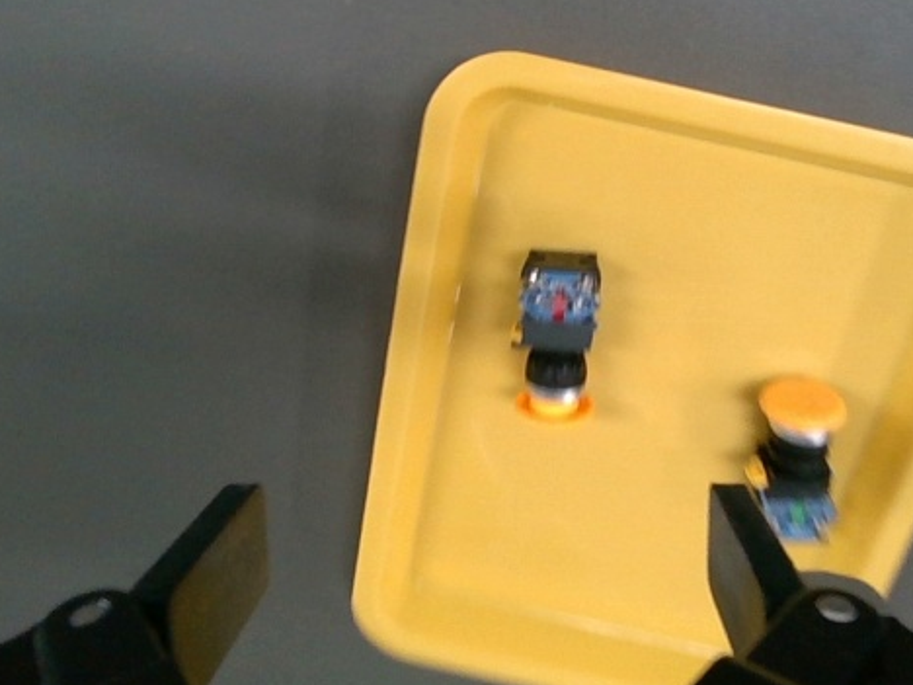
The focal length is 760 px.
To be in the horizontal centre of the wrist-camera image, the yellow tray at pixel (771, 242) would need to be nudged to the left.
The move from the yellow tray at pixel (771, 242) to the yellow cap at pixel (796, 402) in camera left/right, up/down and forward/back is 12 mm to the right, 74 mm down and 1 mm back.
